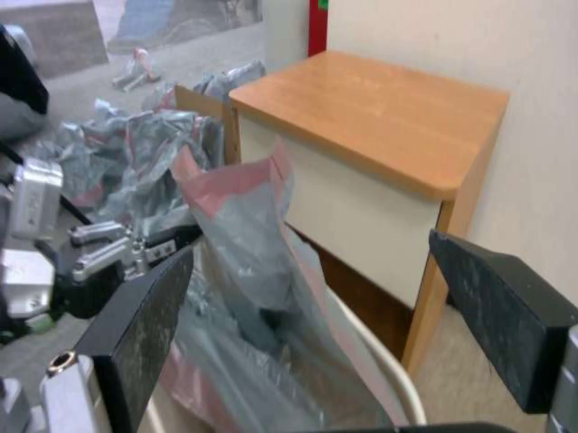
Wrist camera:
Which has the larger distance to the camera, the spot at (407, 147) or the spot at (330, 193)?
Options: the spot at (407, 147) | the spot at (330, 193)
Answer: the spot at (330, 193)
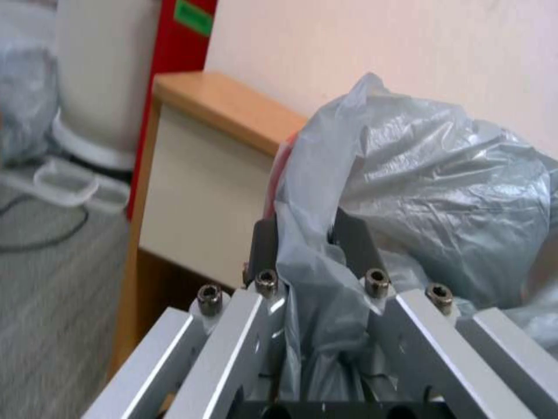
Which has the larger distance to the camera, the spot at (44, 372) or the spot at (482, 237)?
Options: the spot at (482, 237) | the spot at (44, 372)
Answer: the spot at (44, 372)
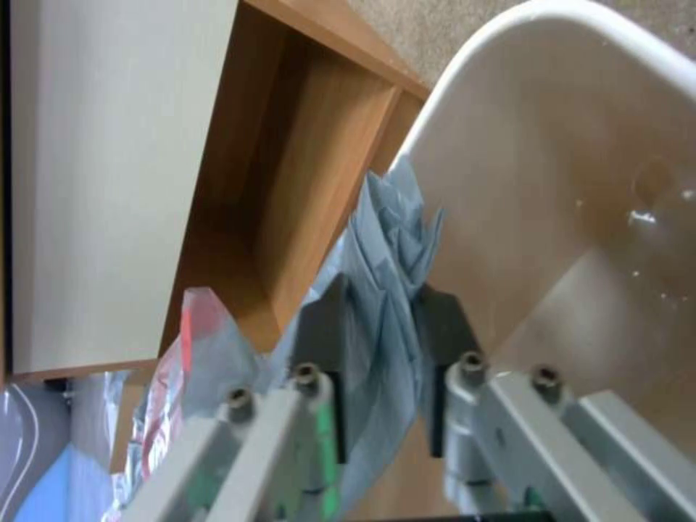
Which has the larger distance to the camera, the spot at (28, 327) or the spot at (336, 72)?
Options: the spot at (336, 72) | the spot at (28, 327)
Answer: the spot at (336, 72)
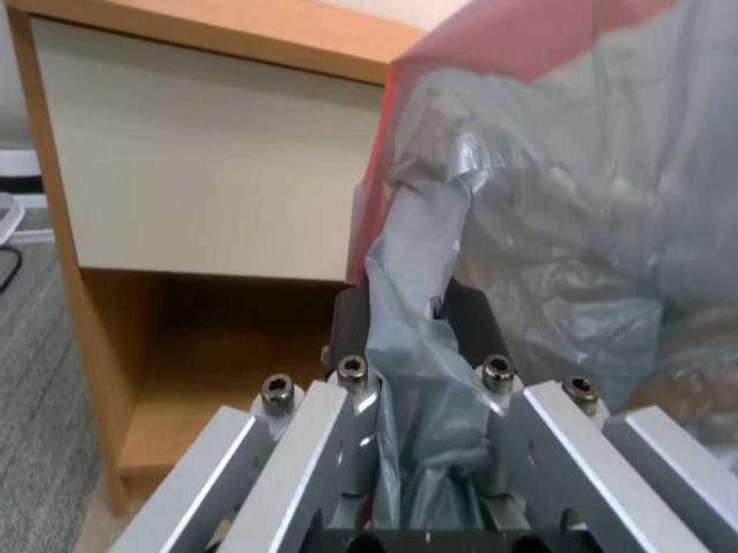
Which has the larger distance to the camera, the spot at (247, 330) or the spot at (290, 212)?
Options: the spot at (290, 212) | the spot at (247, 330)
Answer: the spot at (247, 330)
